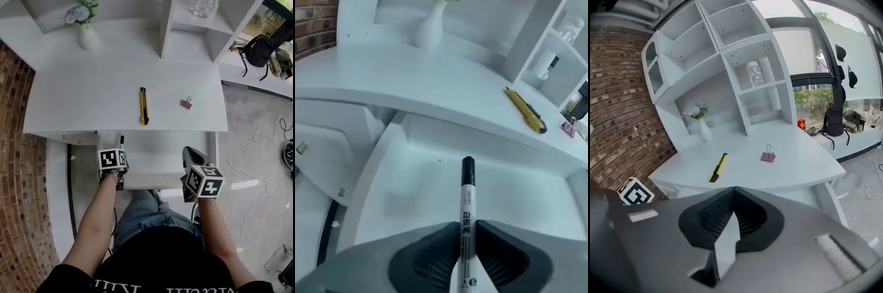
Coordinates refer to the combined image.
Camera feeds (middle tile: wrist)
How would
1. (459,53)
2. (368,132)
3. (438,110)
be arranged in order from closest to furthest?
(438,110) < (368,132) < (459,53)

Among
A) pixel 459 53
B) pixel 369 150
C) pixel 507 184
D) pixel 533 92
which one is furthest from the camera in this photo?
pixel 459 53

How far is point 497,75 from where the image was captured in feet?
1.324

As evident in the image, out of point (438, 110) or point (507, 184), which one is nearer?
point (438, 110)

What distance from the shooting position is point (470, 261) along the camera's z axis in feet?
0.247

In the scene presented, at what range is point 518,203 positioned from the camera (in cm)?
19.7

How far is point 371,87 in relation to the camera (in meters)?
0.127

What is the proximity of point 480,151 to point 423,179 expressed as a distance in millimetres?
123

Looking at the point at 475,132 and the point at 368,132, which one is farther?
the point at 475,132

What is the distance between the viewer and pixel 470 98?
15.8 cm

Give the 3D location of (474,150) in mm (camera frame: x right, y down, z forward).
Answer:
(65, 8, 237)

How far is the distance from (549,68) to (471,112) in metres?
0.838

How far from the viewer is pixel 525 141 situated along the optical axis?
13.6cm

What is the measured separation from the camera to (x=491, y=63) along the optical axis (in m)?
0.529

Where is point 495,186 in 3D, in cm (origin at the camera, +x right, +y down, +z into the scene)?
(10.8, 8.0, 21.7)

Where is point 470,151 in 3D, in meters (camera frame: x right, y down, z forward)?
(0.058, 0.010, 0.238)

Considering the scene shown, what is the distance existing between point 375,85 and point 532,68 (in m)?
0.847

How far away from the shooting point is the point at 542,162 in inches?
9.27

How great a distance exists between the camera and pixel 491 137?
204 mm

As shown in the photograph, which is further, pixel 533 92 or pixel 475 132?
pixel 533 92

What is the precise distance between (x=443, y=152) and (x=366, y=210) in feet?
0.563

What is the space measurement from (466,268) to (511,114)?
19.6 centimetres

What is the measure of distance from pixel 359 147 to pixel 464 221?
183mm
